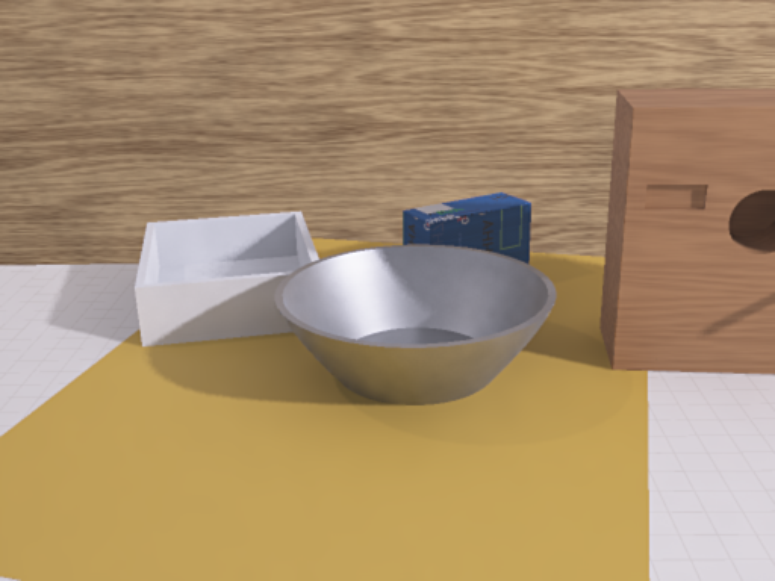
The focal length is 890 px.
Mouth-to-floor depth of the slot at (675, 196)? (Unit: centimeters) 0.3cm
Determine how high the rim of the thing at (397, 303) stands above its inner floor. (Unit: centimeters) 4.1cm
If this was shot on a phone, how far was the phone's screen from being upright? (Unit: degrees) 21°
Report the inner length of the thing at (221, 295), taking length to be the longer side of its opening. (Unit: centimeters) 12.0cm
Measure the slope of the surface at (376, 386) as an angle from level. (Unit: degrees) 54°
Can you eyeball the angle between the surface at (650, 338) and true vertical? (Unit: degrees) 0°
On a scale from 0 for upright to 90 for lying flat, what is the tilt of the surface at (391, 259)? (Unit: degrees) 26°
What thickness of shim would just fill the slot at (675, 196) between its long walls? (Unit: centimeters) 1.2cm
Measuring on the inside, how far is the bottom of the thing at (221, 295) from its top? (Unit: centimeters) 3.2cm
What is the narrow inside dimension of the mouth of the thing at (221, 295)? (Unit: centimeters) 9.8cm
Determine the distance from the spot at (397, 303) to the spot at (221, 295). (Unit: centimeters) 10.2cm
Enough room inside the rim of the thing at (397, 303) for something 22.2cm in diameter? No
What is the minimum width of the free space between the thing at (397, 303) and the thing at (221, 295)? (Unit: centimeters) 0.5cm
